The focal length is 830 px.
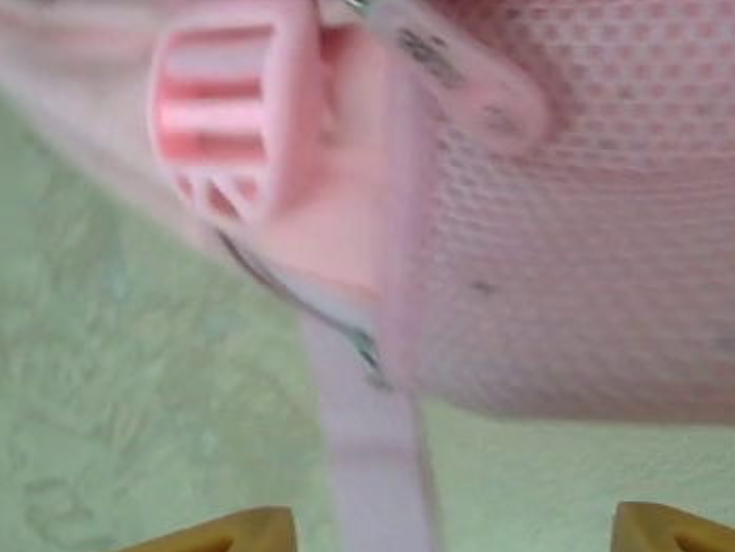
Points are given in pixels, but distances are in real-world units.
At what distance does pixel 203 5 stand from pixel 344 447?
10.9cm

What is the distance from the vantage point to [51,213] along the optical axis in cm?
30.0

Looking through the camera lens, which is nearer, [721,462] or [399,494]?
[721,462]

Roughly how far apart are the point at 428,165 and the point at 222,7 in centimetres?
4.5

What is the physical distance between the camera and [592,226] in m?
0.113

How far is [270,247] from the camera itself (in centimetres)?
14.6

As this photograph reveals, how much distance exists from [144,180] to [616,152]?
0.300ft

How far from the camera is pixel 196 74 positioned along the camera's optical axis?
138 millimetres

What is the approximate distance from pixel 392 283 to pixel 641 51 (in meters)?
0.052

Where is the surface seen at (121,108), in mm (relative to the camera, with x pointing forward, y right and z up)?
(159, -46, 32)

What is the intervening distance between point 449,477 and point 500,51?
0.334ft

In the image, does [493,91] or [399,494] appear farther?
[399,494]

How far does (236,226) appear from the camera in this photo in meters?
0.145

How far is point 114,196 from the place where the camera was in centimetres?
27.6

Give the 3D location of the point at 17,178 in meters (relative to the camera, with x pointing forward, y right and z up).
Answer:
(0.317, -0.128, 0.036)

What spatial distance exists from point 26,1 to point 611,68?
0.398ft

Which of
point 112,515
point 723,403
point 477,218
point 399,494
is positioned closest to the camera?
point 723,403

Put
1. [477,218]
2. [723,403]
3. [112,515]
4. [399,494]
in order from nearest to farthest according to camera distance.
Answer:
[723,403] → [477,218] → [399,494] → [112,515]

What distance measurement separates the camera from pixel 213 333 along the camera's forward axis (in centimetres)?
23.8

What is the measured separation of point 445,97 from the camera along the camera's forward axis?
0.120 meters

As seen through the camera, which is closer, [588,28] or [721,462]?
[588,28]

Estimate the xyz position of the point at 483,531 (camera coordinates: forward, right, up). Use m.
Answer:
(0.176, 0.025, -0.054)

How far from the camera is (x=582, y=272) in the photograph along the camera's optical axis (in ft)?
0.369
